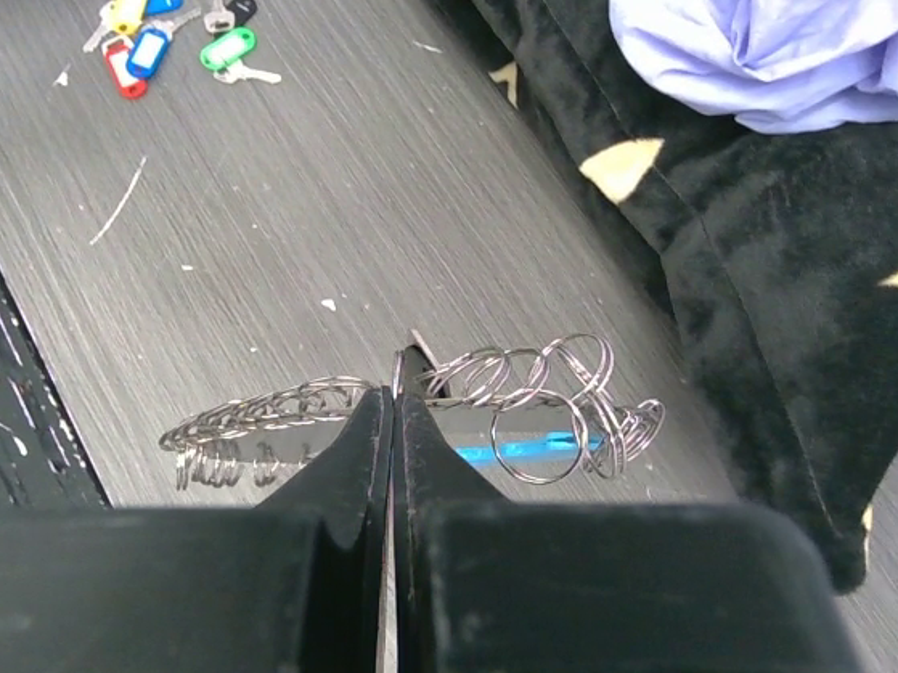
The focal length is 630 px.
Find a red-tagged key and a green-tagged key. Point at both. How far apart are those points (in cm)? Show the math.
Red-tagged key: at (116, 48), depth ≈ 50.1 cm
Green-tagged key: at (238, 40), depth ≈ 51.1 cm
Difference across the image ≈ 9.6 cm
Depth difference = 51.1 − 50.1 = 1.0 cm
Distance = √(difference across the image² + depth difference²) = √(9.6² + 1.0²) = 9.7 cm
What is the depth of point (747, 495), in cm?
34.3
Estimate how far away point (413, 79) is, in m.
0.520
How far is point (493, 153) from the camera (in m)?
0.508
